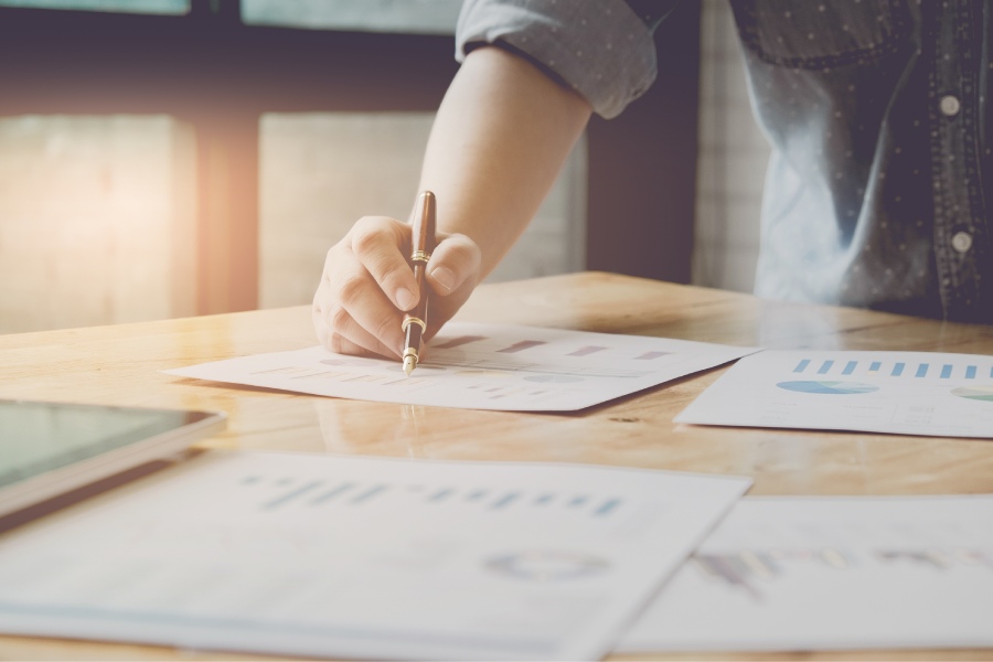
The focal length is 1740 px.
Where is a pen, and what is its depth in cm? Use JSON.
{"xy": [419, 266], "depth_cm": 111.2}
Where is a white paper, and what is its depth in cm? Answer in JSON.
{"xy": [487, 371], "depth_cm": 105.3}
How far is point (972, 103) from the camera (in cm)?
135.6
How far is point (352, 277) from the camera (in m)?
1.08
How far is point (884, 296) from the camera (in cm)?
139.6
